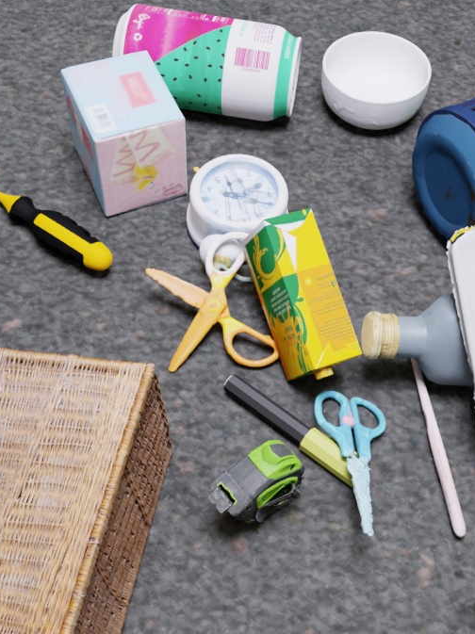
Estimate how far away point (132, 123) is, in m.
0.706
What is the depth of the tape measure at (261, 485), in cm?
58.5
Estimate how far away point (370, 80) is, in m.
0.813
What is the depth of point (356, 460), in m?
0.604
